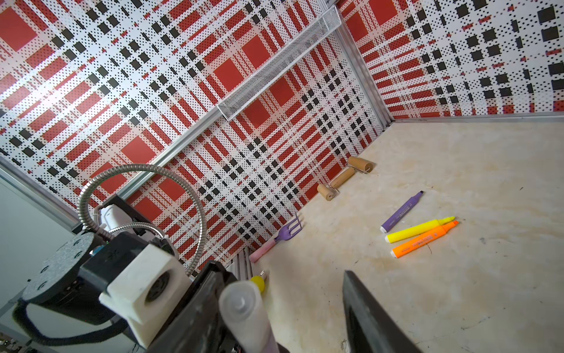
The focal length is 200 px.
What is the lateral distance, with direction, from the gripper tips to the orange pen located at [437, 232]? Answer in millimeters. Format: JSON Count right as positive.
Answer: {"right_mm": 271}
How far is the orange pen located at [437, 232] from me, looking through this camera? Answer in millimeters. Format: JSON
Answer: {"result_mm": 351}
